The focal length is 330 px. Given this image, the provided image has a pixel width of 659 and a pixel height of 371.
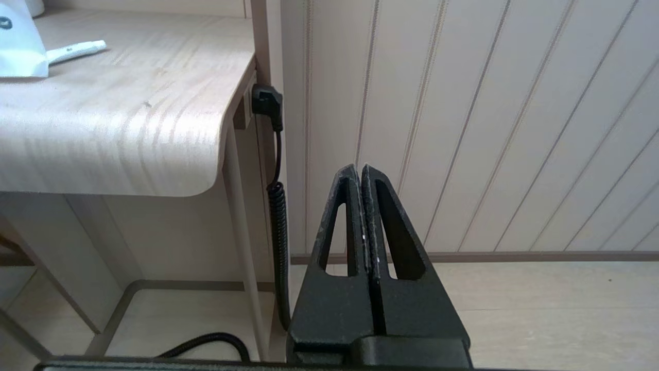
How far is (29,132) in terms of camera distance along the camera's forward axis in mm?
241

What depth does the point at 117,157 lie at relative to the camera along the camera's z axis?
0.25m

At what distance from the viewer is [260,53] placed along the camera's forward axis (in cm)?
38.1

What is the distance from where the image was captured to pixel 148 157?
0.25m

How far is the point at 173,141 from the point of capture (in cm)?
24.4

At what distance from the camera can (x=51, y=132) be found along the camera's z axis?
242 mm
